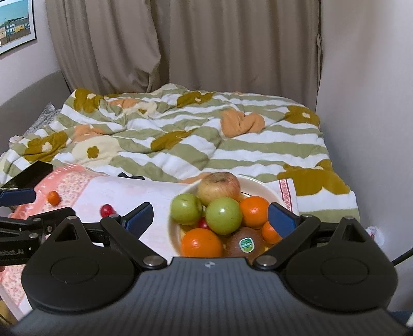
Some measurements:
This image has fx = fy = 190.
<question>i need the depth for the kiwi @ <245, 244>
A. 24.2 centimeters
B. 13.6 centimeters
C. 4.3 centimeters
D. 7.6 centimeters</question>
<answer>A.</answer>
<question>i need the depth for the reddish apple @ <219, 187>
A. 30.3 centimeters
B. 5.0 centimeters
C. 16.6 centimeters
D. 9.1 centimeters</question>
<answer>A.</answer>
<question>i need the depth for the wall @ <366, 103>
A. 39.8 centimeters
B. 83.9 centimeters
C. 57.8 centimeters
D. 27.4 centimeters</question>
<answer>C.</answer>
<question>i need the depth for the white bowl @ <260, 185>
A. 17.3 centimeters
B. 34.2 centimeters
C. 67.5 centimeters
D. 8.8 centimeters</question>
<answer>B.</answer>
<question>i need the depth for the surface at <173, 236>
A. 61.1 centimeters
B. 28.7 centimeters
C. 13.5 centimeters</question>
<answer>B.</answer>
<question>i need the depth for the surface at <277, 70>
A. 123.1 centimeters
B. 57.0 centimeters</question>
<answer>A.</answer>
